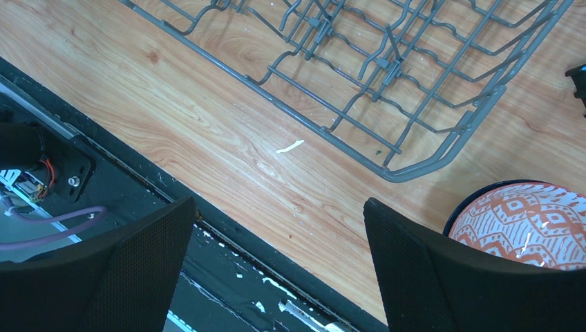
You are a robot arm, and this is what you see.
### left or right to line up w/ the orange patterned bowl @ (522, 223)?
right

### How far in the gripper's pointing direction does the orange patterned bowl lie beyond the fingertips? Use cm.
4.9 centimetres

